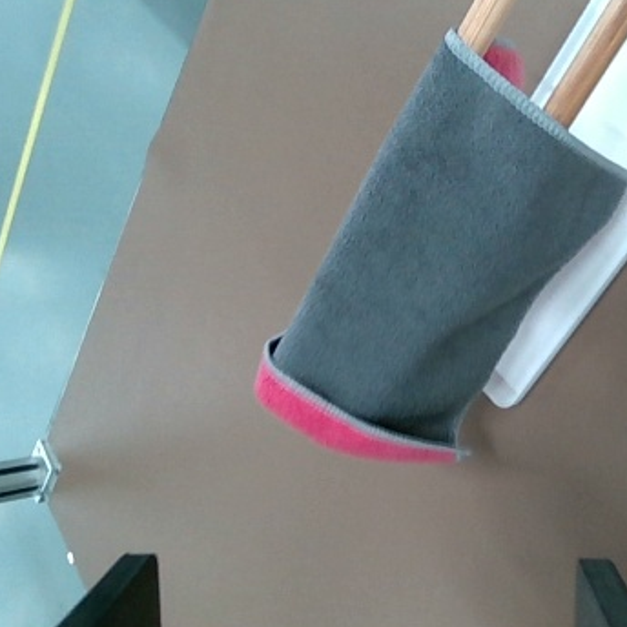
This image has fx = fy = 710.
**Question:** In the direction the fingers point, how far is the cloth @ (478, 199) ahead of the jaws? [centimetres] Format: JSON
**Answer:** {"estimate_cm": 16.6}

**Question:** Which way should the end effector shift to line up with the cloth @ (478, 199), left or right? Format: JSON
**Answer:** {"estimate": "right"}

